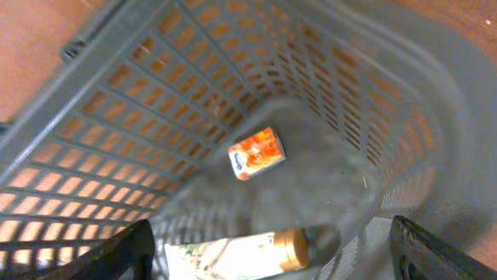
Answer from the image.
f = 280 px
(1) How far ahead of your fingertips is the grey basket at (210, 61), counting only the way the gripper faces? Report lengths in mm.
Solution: About 256mm, forward only.
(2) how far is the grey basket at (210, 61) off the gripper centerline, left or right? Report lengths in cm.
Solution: Close to 7.3cm left.
